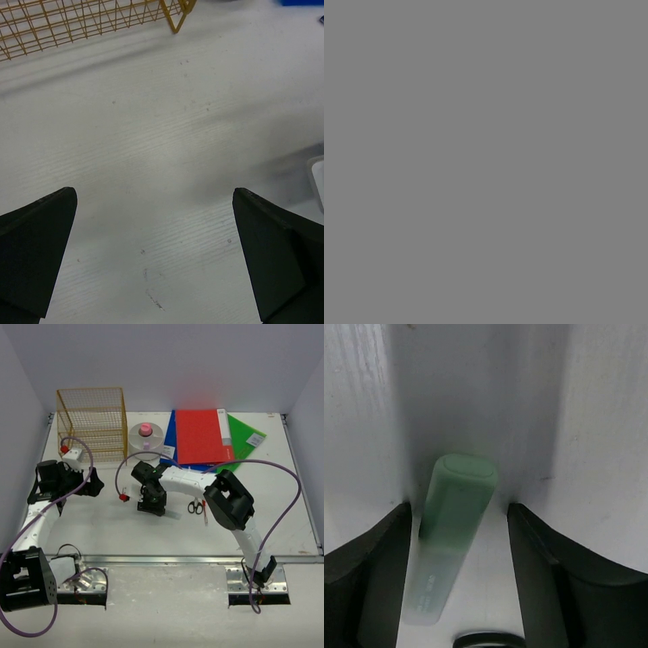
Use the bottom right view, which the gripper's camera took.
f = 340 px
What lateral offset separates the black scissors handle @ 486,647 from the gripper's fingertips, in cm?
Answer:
Right 1.6 centimetres.
